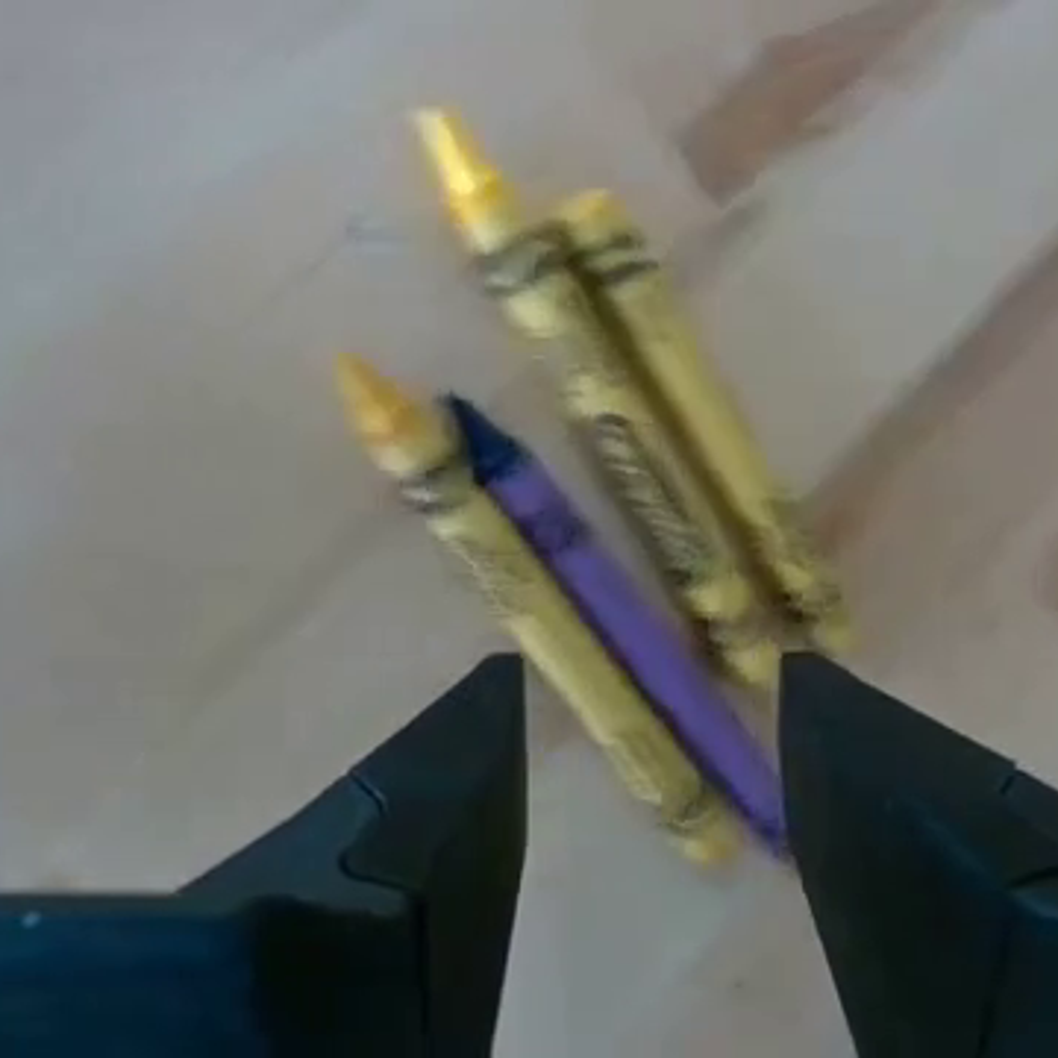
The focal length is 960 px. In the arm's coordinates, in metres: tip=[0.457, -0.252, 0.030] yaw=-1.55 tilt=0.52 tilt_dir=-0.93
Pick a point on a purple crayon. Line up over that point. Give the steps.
Purple crayon: pixel (636, 633)
Where the gripper would land: (566, 663)
Error right in the picture ≈ 0.011 m
Error up in the picture ≈ 0.004 m
Picture right, in the arm's axes = (cos(yaw), sin(yaw)) = (cos(-1.55), sin(-1.55)) = (0.021, -1.000)
Picture up, in the arm's axes = (-sin(yaw), cos(yaw)) = (1.000, 0.021)
Move = error right * picture right + error up * picture up = 0.011 * (0.021, -1.000) + 0.004 * (1.000, 0.021) = (0.004, -0.011) m
New position = tip + move = (0.457, -0.252) + (0.004, -0.011) = (0.461, -0.263) m
Length of the move = sqrt(0.004^2 + (-0.011)^2) = 0.012 m
Lined up to begin with (within 0.02 m)? 0.012 < 0.02, so yes
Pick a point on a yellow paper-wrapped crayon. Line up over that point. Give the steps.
Yellow paper-wrapped crayon: pixel (518, 251)
Where the gripper would land: (566, 663)
Error right in the picture ≈ -0.008 m
Error up in the picture ≈ 0.056 m
Picture right, in the arm's axes = (cos(yaw), sin(yaw)) = (cos(-1.55), sin(-1.55)) = (0.021, -1.000)
Picture up, in the arm's axes = (-sin(yaw), cos(yaw)) = (1.000, 0.021)
Move = error right * picture right + error up * picture up = -0.008 * (0.021, -1.000) + 0.056 * (1.000, 0.021) = (0.056, 0.009) m
New position = tip + move = (0.457, -0.252) + (0.056, 0.009) = (0.513, -0.243) m
Length of the move = sqrt(0.056^2 + 0.009^2) = 0.057 m
Lined up to begin with (within 0.02 m)? 0.057 >= 0.02, so no
